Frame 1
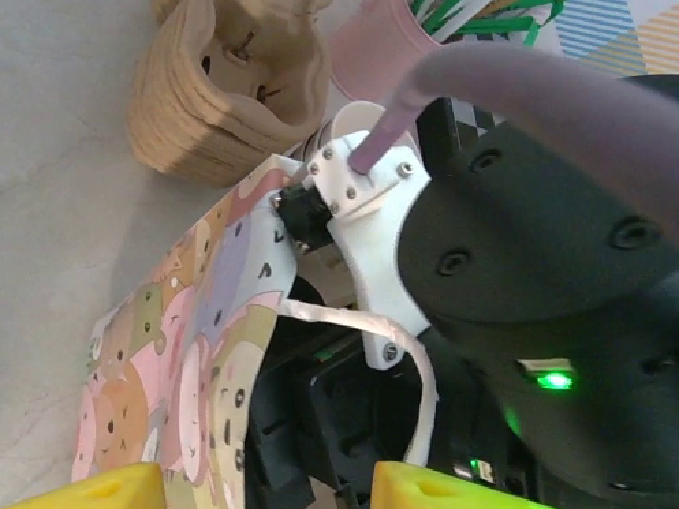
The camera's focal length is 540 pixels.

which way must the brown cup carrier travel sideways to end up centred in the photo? Right
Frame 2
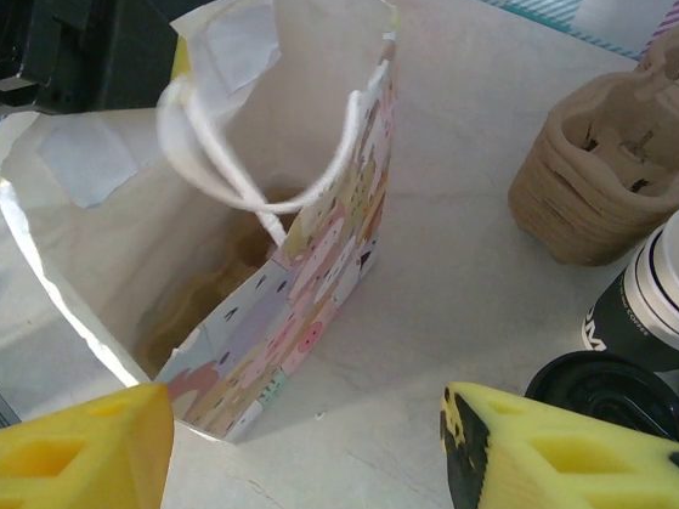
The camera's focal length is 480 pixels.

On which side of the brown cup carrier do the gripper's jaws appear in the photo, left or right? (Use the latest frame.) Left
